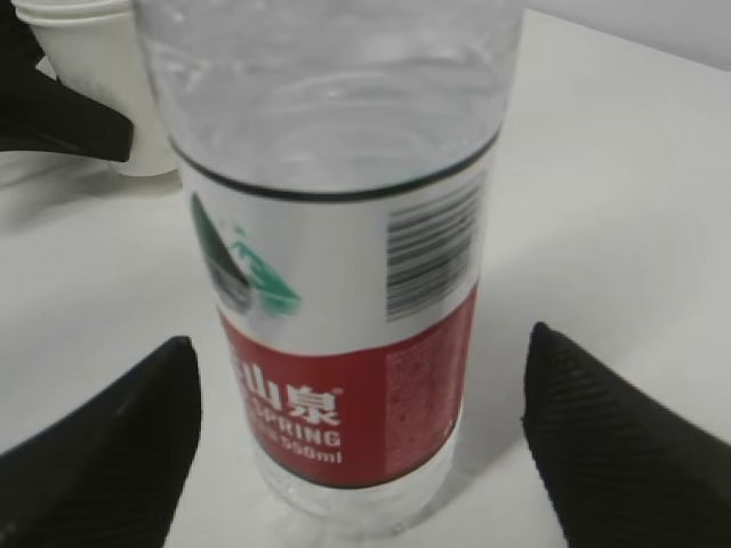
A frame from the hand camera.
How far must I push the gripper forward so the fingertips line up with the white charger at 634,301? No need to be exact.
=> No white charger in view.
